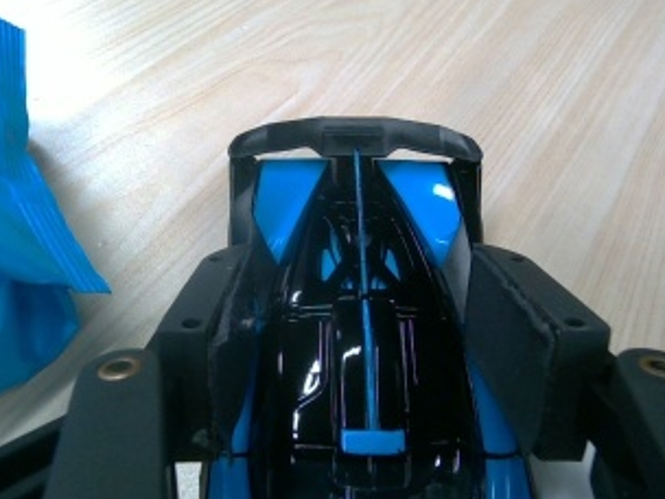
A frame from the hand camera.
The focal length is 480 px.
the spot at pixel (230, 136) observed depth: 18 cm
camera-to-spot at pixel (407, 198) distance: 11 cm
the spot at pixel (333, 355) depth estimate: 8 cm
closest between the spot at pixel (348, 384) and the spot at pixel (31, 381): The spot at pixel (348, 384)
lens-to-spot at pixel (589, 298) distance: 14 cm
